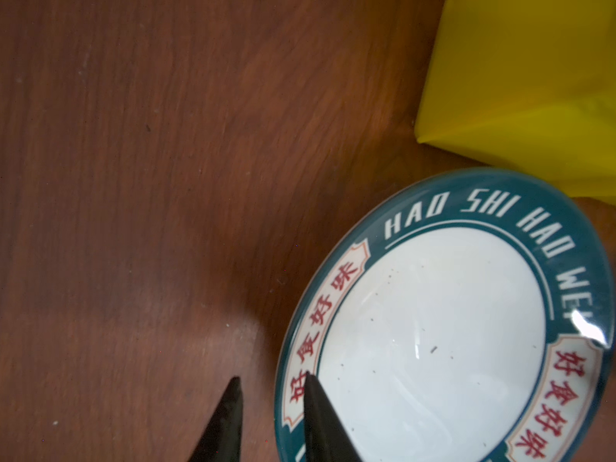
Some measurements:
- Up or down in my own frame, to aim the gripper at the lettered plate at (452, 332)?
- down
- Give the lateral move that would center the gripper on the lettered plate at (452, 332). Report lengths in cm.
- right by 10.5 cm
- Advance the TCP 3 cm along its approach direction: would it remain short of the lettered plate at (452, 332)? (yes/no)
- yes
